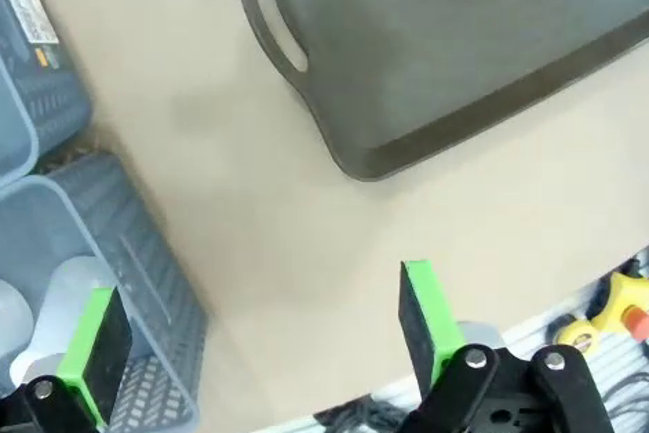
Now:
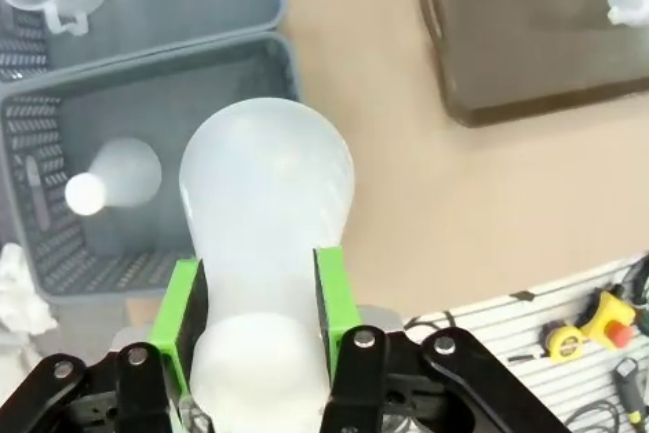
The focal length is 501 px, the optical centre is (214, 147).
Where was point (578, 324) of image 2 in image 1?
[589, 315]
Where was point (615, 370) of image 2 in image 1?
[644, 343]
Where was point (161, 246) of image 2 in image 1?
hidden
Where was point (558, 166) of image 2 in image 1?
[520, 181]
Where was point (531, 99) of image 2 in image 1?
[461, 109]
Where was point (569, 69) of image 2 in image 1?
[511, 48]
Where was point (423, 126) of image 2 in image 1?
[314, 186]
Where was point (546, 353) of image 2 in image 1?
hidden
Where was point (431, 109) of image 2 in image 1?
[320, 162]
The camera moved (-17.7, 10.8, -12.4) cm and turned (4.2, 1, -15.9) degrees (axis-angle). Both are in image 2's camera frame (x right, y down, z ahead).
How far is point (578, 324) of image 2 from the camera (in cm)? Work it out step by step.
Same point in image 1: (589, 315)
Lens distortion: too large to triangulate
Depth ≈ 63.6 cm
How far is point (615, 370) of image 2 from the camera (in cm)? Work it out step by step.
Same point in image 1: (644, 343)
Lens distortion: too large to triangulate
Depth ≈ 63.1 cm
